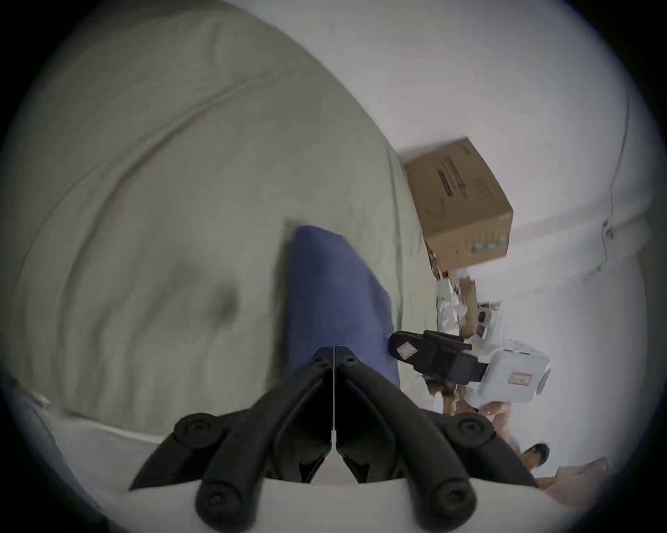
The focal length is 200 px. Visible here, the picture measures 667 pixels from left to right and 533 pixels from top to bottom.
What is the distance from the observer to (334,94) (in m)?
0.496

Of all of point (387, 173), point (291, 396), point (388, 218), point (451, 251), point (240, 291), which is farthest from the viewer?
point (451, 251)

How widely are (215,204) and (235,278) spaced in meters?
0.070

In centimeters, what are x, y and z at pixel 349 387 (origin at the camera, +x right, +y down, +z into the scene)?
(0.7, 5.1, 7.4)

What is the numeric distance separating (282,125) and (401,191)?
24.92 inches

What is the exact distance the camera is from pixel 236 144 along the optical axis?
0.582 ft

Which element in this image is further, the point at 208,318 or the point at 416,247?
the point at 416,247

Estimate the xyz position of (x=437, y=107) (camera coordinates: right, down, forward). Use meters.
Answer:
(0.559, -0.867, 0.740)

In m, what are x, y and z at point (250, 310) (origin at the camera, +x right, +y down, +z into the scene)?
(-0.072, 0.037, 0.159)

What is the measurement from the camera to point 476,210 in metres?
0.762

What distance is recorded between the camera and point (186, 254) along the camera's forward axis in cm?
12.4

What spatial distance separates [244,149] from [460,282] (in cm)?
199.4

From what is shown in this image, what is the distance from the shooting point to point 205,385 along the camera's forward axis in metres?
0.110

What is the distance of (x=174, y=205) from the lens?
0.393 ft

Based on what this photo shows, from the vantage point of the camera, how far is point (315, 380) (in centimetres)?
7.5

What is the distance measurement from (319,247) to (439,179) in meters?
1.074

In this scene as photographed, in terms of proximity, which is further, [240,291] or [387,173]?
[387,173]

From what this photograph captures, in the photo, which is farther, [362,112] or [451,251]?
[451,251]

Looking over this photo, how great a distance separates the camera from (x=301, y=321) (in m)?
0.176

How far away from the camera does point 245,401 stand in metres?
0.129

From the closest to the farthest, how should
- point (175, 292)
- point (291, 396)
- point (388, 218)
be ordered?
point (291, 396), point (175, 292), point (388, 218)

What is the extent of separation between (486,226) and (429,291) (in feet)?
1.516

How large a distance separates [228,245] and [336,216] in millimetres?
183
